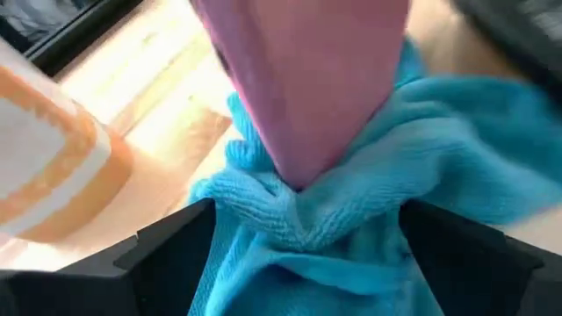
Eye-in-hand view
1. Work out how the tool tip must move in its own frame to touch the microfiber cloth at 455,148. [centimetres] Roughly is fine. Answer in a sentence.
The gripper should go 6 cm to the right, 2 cm up and 1 cm forward.
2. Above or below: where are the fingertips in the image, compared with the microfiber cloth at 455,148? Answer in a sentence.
The fingertips appear below the microfiber cloth at 455,148 in the image.
